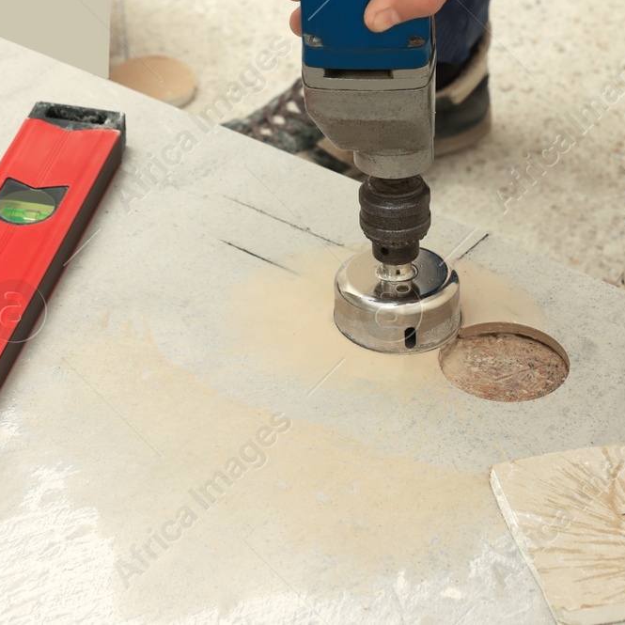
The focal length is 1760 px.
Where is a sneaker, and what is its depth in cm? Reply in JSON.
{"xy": [447, 117], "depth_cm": 146.8}
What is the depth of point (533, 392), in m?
0.943
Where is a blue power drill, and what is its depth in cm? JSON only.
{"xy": [365, 63], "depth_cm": 90.9}
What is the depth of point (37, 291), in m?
0.989
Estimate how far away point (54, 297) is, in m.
1.002
